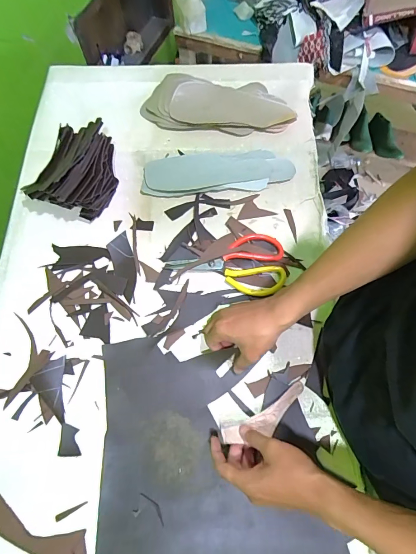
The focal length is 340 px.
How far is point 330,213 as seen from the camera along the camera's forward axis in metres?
1.244

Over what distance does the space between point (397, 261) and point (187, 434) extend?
0.368 metres

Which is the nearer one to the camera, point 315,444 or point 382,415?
point 382,415

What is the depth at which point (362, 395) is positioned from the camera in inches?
15.58

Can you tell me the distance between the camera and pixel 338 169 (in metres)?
1.500

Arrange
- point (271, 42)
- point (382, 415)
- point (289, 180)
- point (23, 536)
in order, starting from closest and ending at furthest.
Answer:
1. point (382, 415)
2. point (23, 536)
3. point (289, 180)
4. point (271, 42)

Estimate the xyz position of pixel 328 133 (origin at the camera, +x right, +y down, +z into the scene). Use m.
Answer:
(0.446, -0.532, 1.256)

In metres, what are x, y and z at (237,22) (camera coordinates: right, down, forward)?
(0.087, -0.748, 0.998)

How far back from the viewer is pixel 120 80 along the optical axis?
2.505ft

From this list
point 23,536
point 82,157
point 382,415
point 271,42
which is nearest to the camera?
point 382,415

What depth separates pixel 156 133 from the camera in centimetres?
72.0

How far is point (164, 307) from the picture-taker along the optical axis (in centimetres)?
57.9

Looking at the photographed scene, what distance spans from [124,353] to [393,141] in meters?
1.206

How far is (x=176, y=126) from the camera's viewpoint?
0.716m

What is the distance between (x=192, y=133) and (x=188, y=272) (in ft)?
1.051

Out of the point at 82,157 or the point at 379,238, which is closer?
the point at 379,238

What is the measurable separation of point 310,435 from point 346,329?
0.182 m

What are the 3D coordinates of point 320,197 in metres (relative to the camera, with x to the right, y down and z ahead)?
(0.216, -0.152, 0.651)

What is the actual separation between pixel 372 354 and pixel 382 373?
2.3cm

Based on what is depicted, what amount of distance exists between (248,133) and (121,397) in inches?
22.35

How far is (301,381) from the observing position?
20.94 inches

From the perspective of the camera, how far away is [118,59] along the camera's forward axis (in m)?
1.273

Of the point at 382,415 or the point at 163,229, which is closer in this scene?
the point at 382,415
